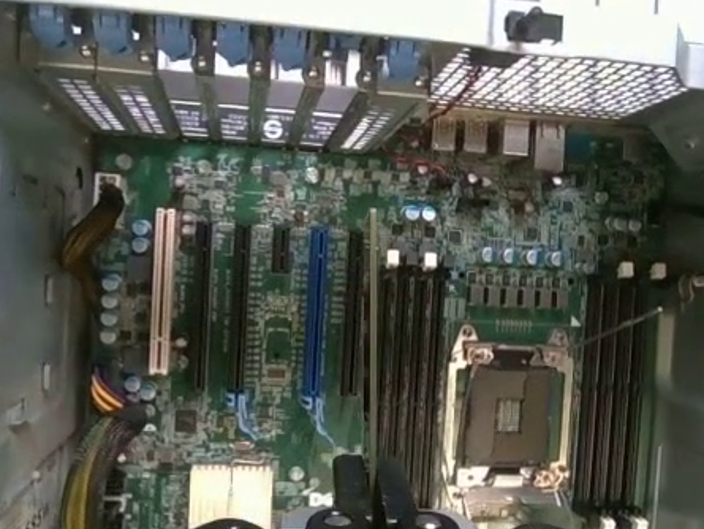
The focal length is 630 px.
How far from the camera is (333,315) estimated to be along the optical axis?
345 mm

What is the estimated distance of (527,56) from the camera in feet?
0.704

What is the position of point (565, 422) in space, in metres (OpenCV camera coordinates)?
(0.125, 0.093, 0.369)

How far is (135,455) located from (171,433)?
0.075 feet

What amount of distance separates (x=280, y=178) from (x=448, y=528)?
259 millimetres

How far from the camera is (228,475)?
1.074 ft

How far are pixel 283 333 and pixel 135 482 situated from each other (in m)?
0.114

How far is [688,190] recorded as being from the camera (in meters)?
0.364

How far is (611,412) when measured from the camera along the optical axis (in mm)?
372

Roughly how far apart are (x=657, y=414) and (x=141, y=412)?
0.297 m

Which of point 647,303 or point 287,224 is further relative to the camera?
point 647,303

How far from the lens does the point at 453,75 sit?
0.800 ft

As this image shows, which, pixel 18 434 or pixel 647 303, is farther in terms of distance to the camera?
pixel 647 303

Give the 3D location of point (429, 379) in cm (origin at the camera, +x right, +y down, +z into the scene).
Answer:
(4.4, 6.5, 35.3)

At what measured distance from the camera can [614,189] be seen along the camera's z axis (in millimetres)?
379

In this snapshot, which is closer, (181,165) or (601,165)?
(181,165)

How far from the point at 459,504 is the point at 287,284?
0.528 ft

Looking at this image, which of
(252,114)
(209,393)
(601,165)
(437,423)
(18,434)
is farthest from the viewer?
(601,165)

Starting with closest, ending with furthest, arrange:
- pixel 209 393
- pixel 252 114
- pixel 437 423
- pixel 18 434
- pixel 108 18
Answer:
pixel 108 18, pixel 18 434, pixel 252 114, pixel 209 393, pixel 437 423

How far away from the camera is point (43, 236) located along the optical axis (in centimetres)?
25.9

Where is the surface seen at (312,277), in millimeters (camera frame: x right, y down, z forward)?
(-22, 8, 344)

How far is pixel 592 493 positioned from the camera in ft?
1.211

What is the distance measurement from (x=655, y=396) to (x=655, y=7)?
24.4cm
